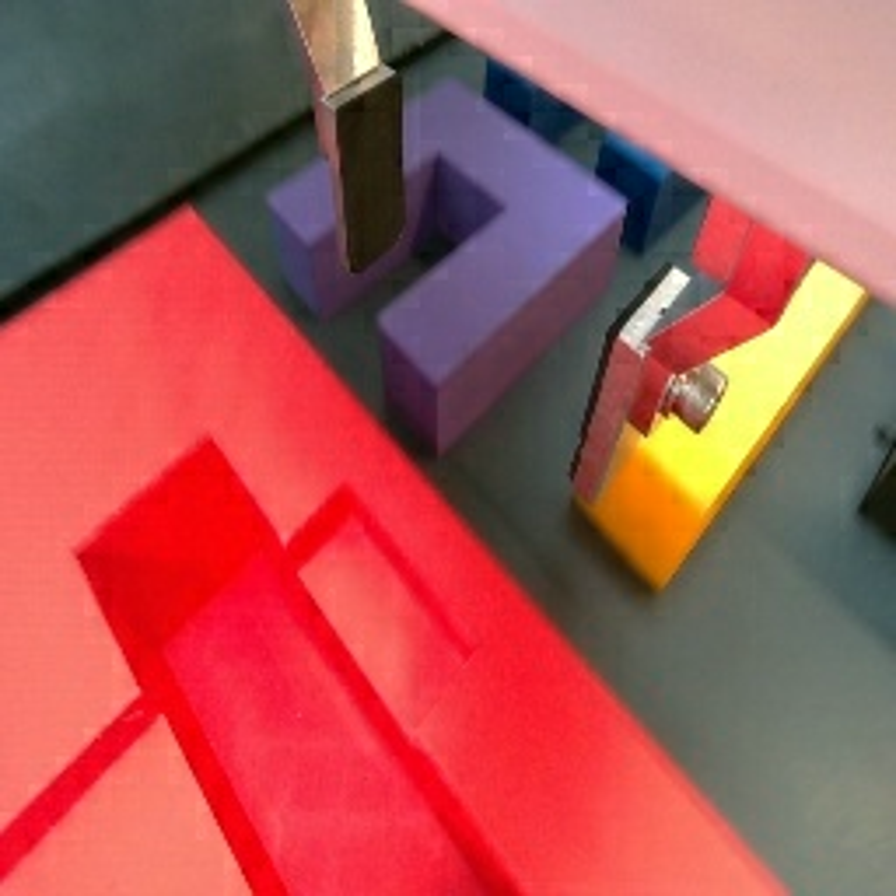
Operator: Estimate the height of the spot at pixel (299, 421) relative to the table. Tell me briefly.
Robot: Its height is 54 mm.
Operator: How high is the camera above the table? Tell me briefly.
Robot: It's 158 mm up.
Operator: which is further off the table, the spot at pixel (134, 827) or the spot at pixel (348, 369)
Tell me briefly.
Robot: The spot at pixel (134, 827) is higher.
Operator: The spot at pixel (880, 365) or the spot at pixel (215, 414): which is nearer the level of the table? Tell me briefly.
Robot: It's the spot at pixel (880, 365).
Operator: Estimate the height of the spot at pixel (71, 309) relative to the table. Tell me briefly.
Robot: Its height is 54 mm.
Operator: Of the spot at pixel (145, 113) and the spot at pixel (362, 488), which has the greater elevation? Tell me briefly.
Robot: The spot at pixel (362, 488) is higher.
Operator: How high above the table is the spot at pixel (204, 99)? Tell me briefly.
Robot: Its height is 24 mm.
